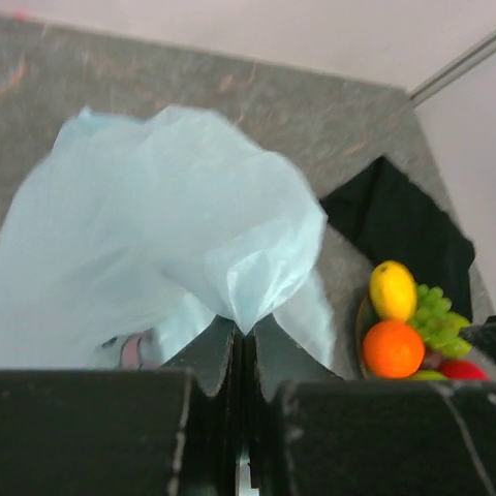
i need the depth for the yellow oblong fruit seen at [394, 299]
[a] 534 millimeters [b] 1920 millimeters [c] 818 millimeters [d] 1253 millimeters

a

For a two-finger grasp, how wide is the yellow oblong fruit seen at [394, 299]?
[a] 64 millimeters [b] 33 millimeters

a

